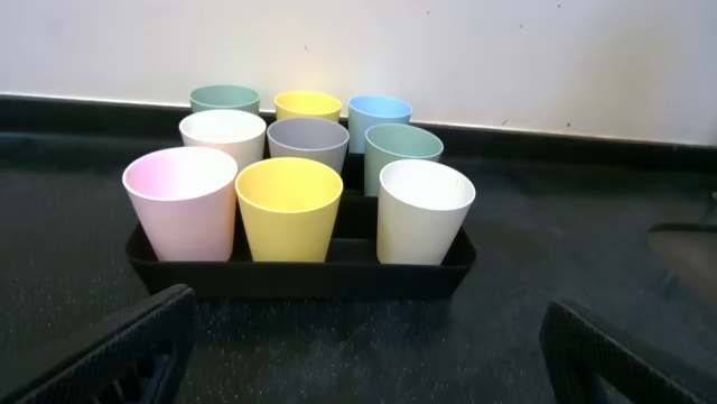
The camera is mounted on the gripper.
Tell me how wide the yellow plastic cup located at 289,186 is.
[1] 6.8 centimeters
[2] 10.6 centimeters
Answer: [1]
